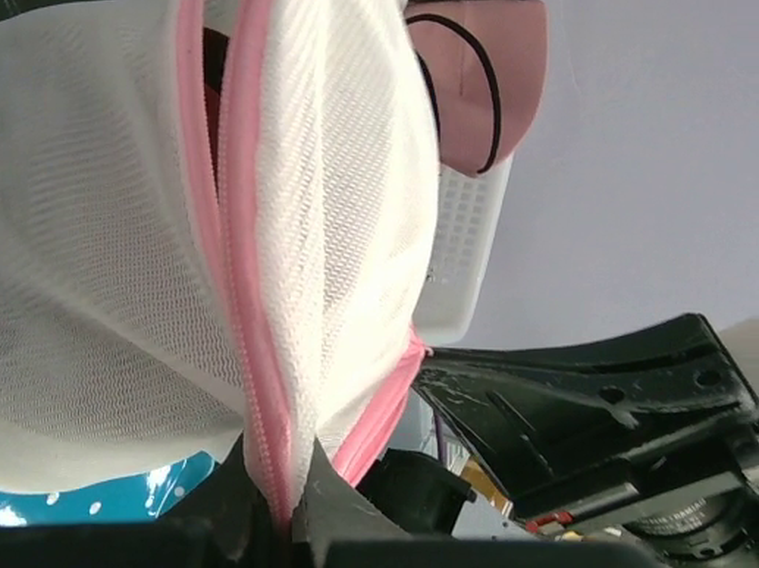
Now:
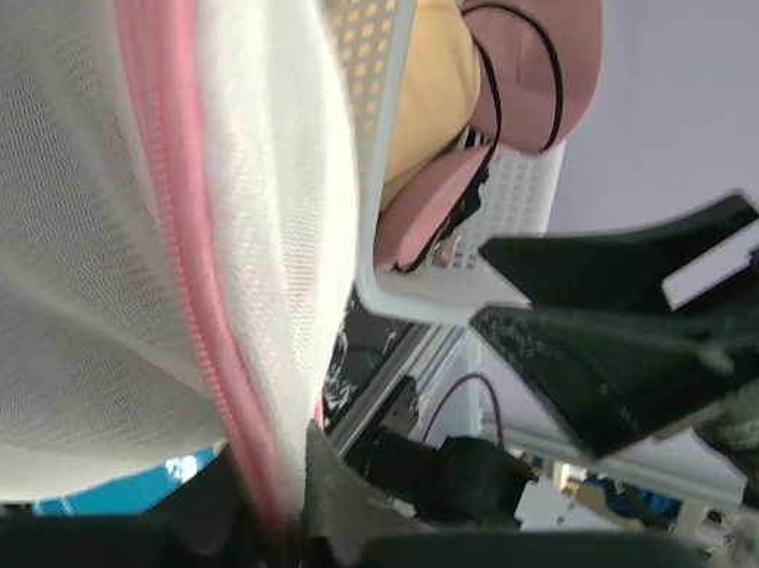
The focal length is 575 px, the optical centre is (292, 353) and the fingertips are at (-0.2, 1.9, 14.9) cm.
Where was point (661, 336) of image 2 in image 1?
[579, 393]
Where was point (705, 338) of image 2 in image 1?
[618, 399]
